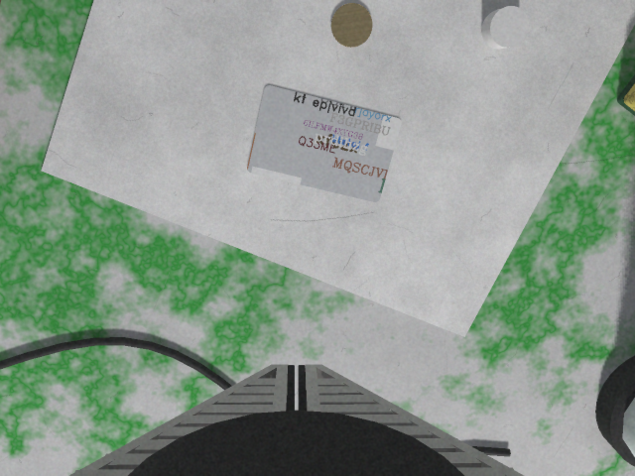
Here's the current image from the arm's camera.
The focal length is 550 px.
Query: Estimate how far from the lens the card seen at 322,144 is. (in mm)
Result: About 337 millimetres from the camera.
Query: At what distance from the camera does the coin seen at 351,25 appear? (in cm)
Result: Maybe 31.9 centimetres.
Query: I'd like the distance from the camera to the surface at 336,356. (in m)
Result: Its depth is about 0.380 metres.
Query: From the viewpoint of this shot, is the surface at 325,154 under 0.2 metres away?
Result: no
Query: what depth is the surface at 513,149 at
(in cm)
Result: It's roughly 34.6 centimetres from the lens.
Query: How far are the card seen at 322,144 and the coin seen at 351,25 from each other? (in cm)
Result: I'd say 7.1 centimetres.
